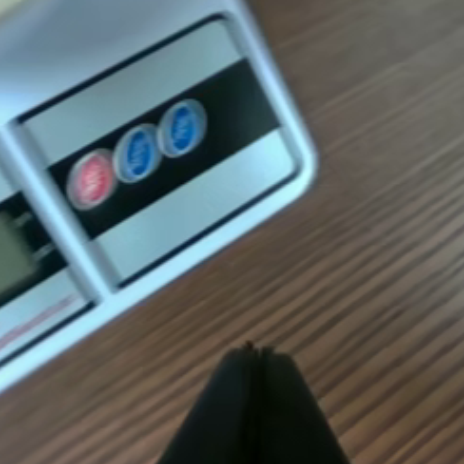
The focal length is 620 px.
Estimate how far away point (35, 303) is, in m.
0.166
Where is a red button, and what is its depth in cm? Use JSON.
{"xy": [94, 174], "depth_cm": 16.9}
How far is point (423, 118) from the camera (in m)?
0.224
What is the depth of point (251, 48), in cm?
18.3
